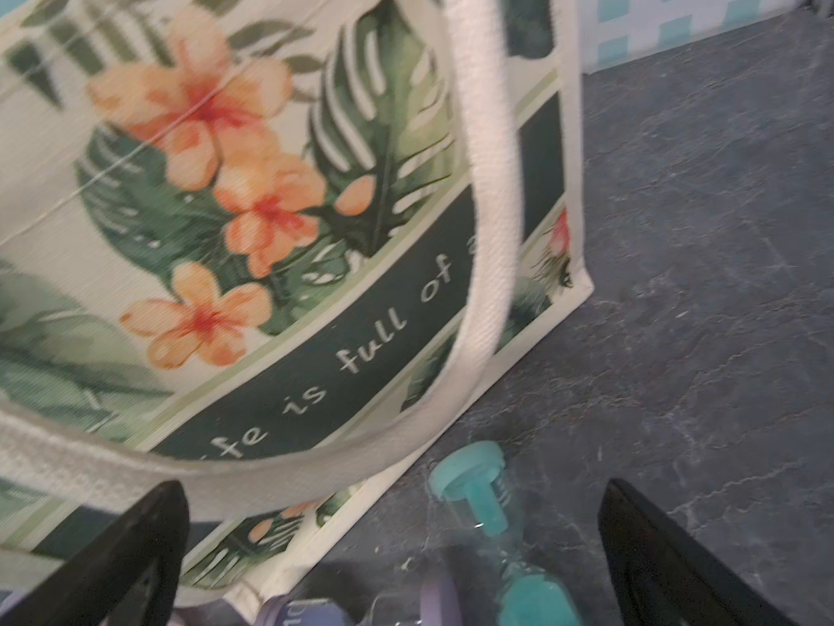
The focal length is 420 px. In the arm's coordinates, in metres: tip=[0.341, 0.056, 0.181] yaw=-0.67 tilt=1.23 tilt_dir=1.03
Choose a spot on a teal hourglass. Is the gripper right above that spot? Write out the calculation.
Teal hourglass: pixel (499, 549)
Where the gripper would land: (515, 614)
Gap right in the picture ≈ -0.003 m
Gap up in the picture ≈ 0.027 m
Picture right, in the arm's axes = (cos(yaw), sin(yaw)) = (cos(-0.67), sin(-0.67)) = (0.784, -0.621)
Picture up, in the arm's axes = (-sin(yaw), cos(yaw)) = (0.621, 0.784)
Move = gap right × picture right + gap up × picture up = -0.003 × (0.784, -0.621) + 0.027 × (0.621, 0.784) = (0.014, 0.023) m
Target = tip + move = (0.341, 0.056) + (0.014, 0.023) = (0.355, 0.079) m
Distance to move = √(0.014² + 0.023²) = 0.027 m
Lined up (within 0.02 m)? 0.027 ≥ 0.02, so no
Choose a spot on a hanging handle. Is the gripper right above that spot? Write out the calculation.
Hanging handle: pixel (480, 168)
Where the gripper would land: (515, 614)
Gap right in the picture ≈ 0.034 m (measured parallel to the ground, though from here the point appears left of the landing spot)
Gap up in the picture ≈ 0.093 m
Picture right, in the arm's axes = (cos(yaw), sin(yaw)) = (cos(-0.67), sin(-0.67)) = (0.784, -0.621)
Picture up, in the arm's axes = (-sin(yaw), cos(yaw)) = (0.621, 0.784)
Move = gap right × picture right + gap up × picture up = 0.034 × (0.784, -0.621) + 0.093 × (0.621, 0.784) = (0.084, 0.052) m
Target = tip + move = (0.341, 0.056) + (0.084, 0.052) = (0.425, 0.108) m
Distance to move = √(0.084² + 0.052²) = 0.099 m
Lined up (within 0.02 m)? 0.099 ≥ 0.02, so no
